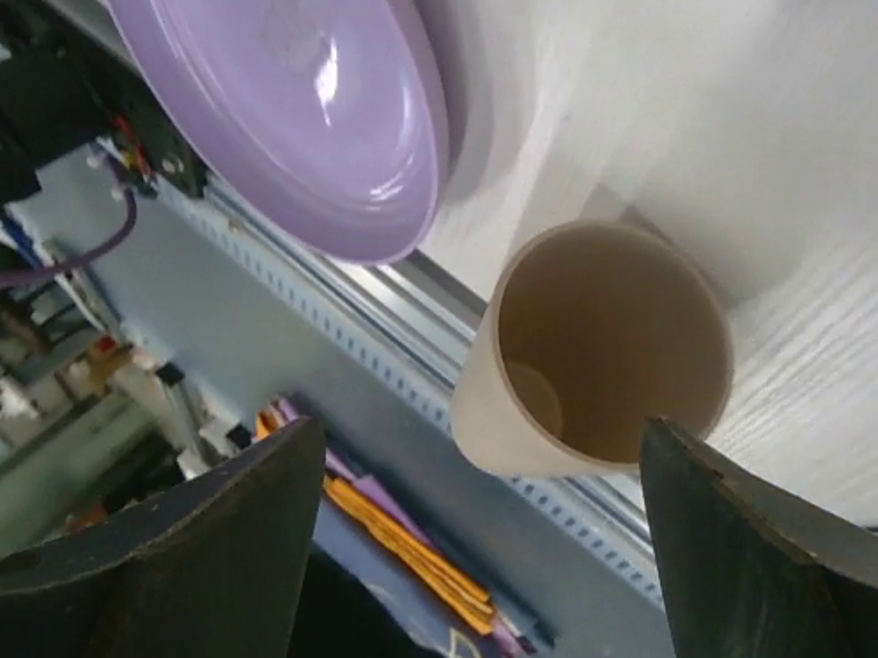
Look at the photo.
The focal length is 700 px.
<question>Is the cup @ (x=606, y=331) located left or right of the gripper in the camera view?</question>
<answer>right</answer>
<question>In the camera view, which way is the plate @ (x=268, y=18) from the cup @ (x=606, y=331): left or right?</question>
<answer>left</answer>
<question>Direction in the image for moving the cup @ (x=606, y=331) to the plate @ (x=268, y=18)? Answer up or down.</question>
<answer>up</answer>
